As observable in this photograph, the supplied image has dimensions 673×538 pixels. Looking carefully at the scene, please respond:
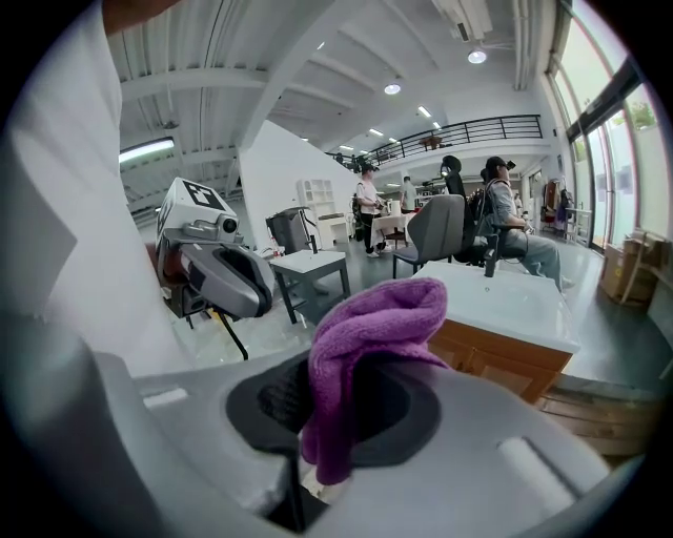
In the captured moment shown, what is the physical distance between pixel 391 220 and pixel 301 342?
2.060 m

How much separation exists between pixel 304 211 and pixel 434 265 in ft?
8.259

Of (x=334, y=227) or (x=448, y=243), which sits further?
(x=334, y=227)

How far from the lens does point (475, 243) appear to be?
1.015m

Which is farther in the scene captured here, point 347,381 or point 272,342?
point 272,342

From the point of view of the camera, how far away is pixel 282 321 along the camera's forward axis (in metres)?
1.874

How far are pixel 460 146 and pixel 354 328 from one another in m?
6.644

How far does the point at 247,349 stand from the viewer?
143.5cm

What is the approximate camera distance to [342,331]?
72 millimetres

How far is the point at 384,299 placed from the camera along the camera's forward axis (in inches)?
3.15

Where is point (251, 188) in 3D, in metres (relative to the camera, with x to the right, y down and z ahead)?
(-1.611, -1.495, 2.567)

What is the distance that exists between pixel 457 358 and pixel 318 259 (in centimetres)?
111.6

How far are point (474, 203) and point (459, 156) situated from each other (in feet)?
16.557

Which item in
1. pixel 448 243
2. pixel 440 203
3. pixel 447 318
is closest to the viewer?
pixel 447 318

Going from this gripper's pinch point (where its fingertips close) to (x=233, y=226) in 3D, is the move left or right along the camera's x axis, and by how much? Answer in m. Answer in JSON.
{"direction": "left", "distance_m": 0.127}

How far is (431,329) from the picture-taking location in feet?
0.218

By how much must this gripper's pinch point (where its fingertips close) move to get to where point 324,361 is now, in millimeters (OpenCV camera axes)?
(0, -8, -37)

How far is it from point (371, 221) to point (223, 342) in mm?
2761

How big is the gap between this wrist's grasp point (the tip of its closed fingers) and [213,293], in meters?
0.106

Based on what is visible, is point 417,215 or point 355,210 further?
point 355,210

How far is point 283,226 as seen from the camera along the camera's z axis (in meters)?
2.597

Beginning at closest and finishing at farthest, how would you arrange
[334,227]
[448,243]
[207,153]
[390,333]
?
[390,333] < [448,243] < [207,153] < [334,227]

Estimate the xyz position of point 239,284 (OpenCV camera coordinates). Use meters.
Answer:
(-0.085, 0.014, 0.124)

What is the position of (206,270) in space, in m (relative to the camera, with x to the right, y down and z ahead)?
(-0.115, 0.002, 0.115)

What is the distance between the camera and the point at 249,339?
1.580 metres

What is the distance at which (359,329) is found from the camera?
2.78 inches

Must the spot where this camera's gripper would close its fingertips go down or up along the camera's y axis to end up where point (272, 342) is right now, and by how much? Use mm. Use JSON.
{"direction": "down", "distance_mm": 726}
